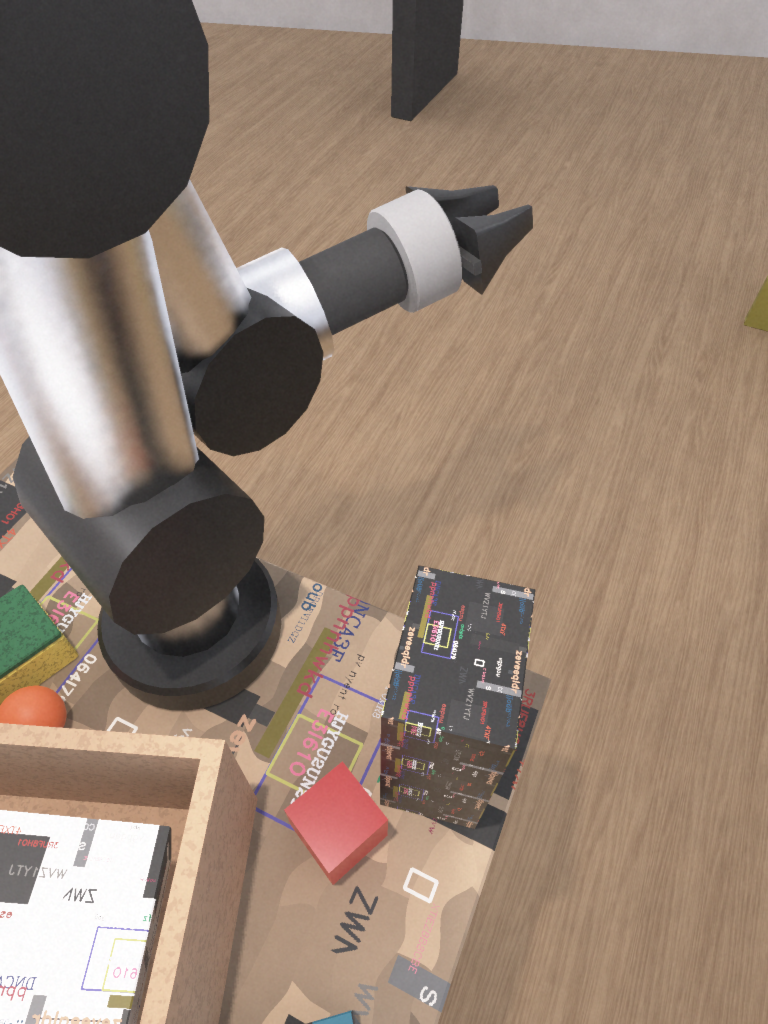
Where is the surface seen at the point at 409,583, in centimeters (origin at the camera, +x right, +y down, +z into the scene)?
(4.7, 13.2, 125.2)

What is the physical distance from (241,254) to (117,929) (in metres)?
1.839

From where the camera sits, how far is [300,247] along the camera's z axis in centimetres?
190.2

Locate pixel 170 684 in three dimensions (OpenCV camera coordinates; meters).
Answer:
(-0.145, 0.117, 0.461)

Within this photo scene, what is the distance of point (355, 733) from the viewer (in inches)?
18.78

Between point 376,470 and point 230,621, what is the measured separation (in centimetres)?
95.1

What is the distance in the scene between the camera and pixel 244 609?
0.496 metres

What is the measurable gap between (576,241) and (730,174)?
2.235 ft

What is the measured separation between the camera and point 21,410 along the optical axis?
0.990 feet

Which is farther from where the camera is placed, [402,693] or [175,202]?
[402,693]

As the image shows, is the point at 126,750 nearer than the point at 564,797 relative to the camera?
Yes

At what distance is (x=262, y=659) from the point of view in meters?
0.490

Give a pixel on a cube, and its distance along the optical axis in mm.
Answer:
(337, 822), 401 mm

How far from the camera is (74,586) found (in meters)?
0.546

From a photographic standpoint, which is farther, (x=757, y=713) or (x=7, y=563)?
(x=757, y=713)

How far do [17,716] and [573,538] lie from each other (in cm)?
106.8

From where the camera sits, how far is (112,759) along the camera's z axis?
36.1 cm

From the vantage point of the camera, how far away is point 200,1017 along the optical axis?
340 mm
